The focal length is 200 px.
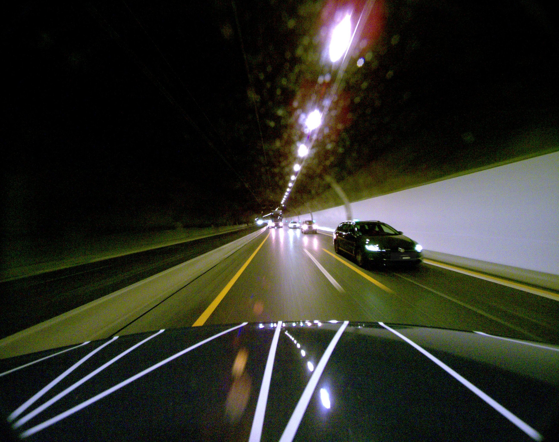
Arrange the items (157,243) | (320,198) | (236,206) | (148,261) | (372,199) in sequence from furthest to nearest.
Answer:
(236,206) → (320,198) → (157,243) → (372,199) → (148,261)

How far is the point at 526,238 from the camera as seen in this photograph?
5.50 m

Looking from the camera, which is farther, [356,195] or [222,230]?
[222,230]

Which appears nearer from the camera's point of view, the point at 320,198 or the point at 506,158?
the point at 506,158

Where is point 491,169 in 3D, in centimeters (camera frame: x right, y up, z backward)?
(657, 166, -611)

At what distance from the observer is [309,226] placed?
79.1 ft

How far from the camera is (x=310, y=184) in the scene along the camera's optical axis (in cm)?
2541

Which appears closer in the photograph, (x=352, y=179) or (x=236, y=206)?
(x=352, y=179)

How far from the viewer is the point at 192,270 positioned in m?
5.24

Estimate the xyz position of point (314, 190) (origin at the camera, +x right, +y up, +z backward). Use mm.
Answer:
(4623, 4400, -26327)

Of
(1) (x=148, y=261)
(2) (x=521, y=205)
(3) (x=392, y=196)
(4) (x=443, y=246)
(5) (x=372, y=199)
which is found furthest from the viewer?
(5) (x=372, y=199)

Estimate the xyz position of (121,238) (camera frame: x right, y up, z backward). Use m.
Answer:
(-9.78, -0.94, -12.08)

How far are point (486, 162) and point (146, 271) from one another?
12.0m

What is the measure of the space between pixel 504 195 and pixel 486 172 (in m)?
0.87

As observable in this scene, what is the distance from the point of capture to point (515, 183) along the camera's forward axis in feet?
18.5

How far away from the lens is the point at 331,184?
1975 centimetres

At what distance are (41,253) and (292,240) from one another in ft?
44.7

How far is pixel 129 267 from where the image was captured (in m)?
7.93

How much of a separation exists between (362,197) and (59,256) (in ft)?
58.6

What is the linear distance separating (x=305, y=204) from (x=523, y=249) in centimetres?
3492

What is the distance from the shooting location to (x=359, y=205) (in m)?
16.7

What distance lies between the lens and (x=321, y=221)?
3192cm

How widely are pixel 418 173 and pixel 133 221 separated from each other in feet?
55.4
